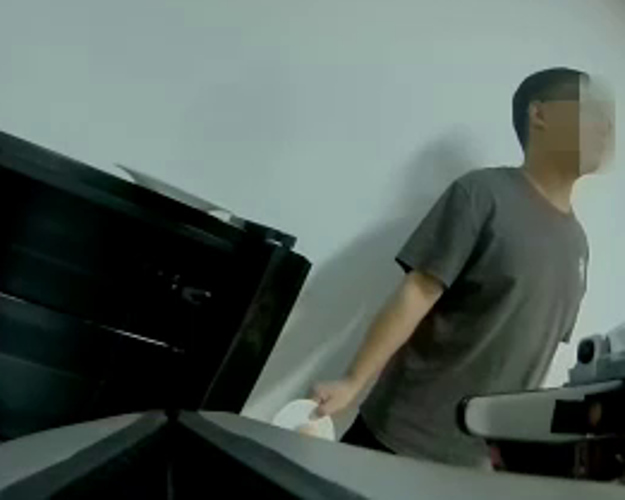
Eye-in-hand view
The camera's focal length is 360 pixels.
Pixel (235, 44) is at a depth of 990 mm.
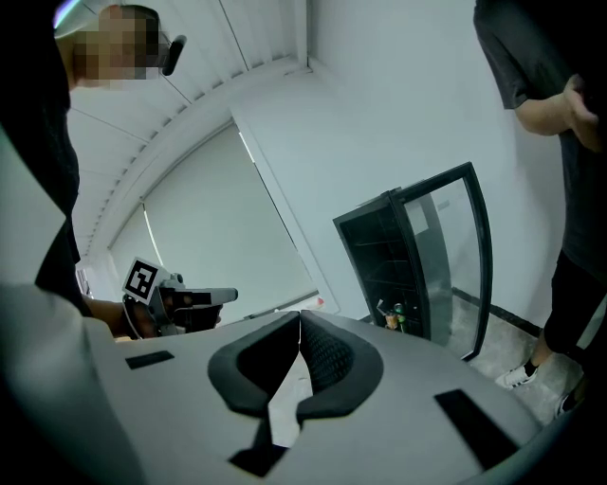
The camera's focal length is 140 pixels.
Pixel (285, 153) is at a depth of 1114 mm.
